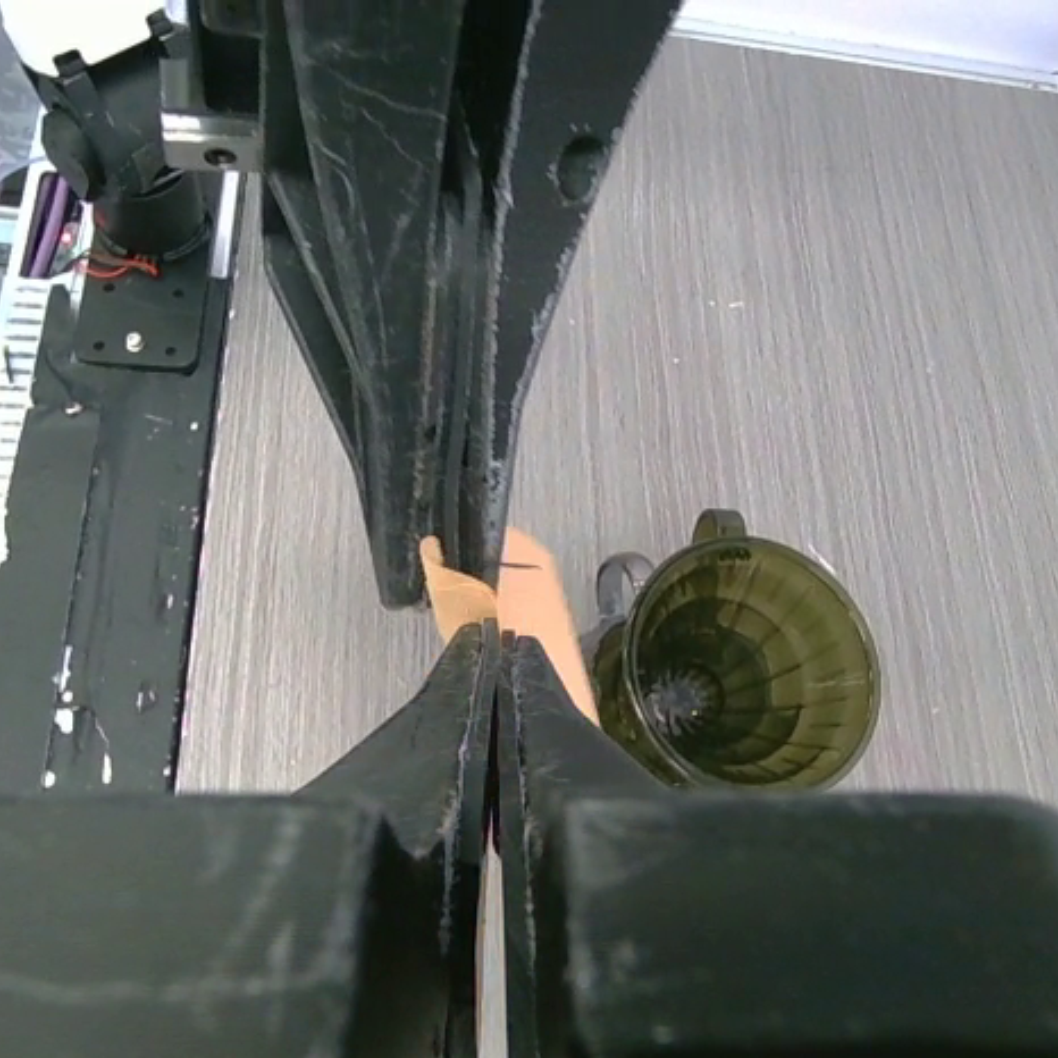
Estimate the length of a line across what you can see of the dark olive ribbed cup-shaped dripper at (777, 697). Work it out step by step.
Physical size ≈ 10.3 cm
Edge pixels: (641, 593), (857, 759)
Apparent size = sqrt((857 - 641)^2 + (759 - 593)^2) = 272 px
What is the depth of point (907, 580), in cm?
56.1
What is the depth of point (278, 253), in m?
0.17
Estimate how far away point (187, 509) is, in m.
0.50
